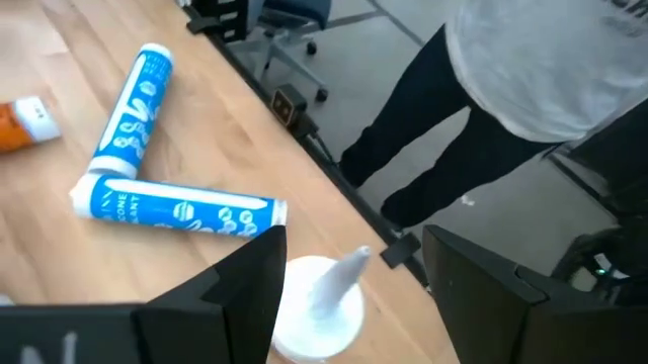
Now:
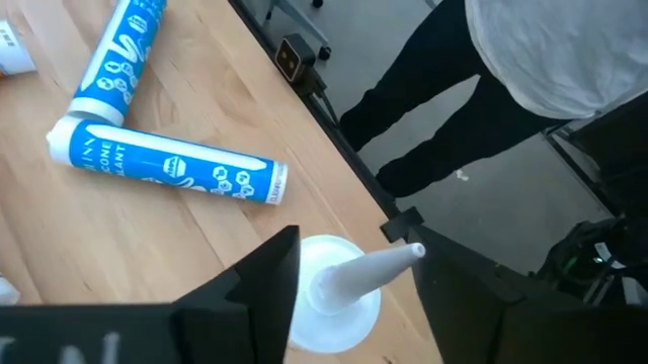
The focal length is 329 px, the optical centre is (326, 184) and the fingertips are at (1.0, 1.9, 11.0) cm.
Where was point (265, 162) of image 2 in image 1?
[266, 201]
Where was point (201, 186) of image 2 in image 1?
[209, 227]
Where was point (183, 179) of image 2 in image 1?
[192, 222]
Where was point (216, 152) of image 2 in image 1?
[220, 195]
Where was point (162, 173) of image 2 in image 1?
[172, 218]
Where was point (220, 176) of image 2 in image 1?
[225, 217]
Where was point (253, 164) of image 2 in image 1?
[255, 203]
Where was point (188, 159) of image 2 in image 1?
[196, 203]
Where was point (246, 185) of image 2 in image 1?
[249, 223]
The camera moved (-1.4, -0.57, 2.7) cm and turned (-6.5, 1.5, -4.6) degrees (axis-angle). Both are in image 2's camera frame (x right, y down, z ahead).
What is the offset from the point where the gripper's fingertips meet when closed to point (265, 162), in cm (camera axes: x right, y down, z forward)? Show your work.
In image 1: (266, 201)
Lens distortion: small
With the camera's turn undone = (266, 201) rotated by (6.5, -1.5, 4.6) degrees = (257, 158)
Shift in x = 257 − 265 = -8 px, too small to triangulate
Depth by eye ≈ 34.7 cm
Right of the camera = (x − centre x) × depth / focal length = (265 − 326) × 34.7 / 329 = -6.4 cm
Down from the camera = (y − centre y) × depth / focal length = (162 − 184) × 34.7 / 329 = -2.3 cm
From the fingertips = (right, down, depth) − fingertips = (-6.4, -2.3, 34.7) − (1.0, 1.9, 11.0) = (-7.4, -4.2, 23.7) cm
Between the fingers? no
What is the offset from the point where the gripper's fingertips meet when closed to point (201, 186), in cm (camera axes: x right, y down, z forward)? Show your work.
In image 1: (209, 227)
Lens distortion: small
With the camera's turn undone = (209, 227) rotated by (6.5, -1.5, 4.6) degrees = (198, 180)
Shift in y = 180 − 186 = -6 px, too small to triangulate
Depth by eye ≈ 33.1 cm
Right of the camera = (x − centre x) × depth / focal length = (201 − 326) × 33.1 / 329 = -12.6 cm
Down from the camera = (y − centre y) × depth / focal length = (186 − 184) × 33.1 / 329 = 0.2 cm
From the fingertips = (right, down, depth) − fingertips = (-12.6, 0.2, 33.1) − (1.0, 1.9, 11.0) = (-13.6, -1.7, 22.1) cm
Between the fingers? no
